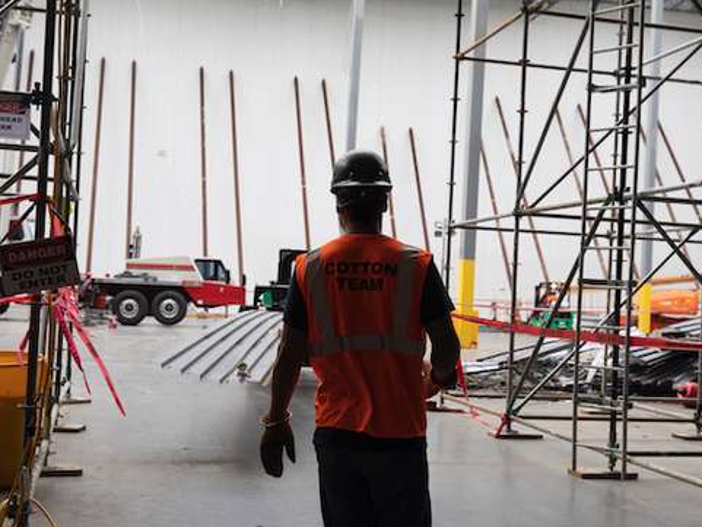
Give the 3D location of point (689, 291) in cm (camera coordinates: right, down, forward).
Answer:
(846, 69, 2253)

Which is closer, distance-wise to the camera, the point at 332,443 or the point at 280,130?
the point at 332,443

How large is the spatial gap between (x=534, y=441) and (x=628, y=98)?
3.39 metres

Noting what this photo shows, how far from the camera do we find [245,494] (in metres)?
6.04

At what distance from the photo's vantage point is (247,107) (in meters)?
28.6

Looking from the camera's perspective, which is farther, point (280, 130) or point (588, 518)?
point (280, 130)

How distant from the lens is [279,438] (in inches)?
125

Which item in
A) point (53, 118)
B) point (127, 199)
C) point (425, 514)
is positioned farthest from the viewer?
point (127, 199)

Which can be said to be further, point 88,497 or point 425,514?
point 88,497

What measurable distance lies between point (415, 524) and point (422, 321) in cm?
65

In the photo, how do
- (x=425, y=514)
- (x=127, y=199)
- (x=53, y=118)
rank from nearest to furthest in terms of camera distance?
(x=425, y=514), (x=53, y=118), (x=127, y=199)

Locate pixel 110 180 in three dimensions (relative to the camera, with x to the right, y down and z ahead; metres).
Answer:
(-7.18, -2.48, 26.91)

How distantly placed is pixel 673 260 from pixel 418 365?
28431mm

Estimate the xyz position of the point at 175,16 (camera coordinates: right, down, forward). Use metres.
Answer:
(-5.52, -7.77, 28.57)

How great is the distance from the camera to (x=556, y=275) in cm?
2897

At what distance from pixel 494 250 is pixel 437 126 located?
15.3ft

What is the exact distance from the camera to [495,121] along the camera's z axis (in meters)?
29.7

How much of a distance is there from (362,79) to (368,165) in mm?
27368

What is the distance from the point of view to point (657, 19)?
60.6ft

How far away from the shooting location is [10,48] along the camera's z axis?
1963cm

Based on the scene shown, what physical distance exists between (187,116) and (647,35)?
536 inches

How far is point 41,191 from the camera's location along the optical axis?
196 inches

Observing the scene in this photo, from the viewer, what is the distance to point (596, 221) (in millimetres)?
7451
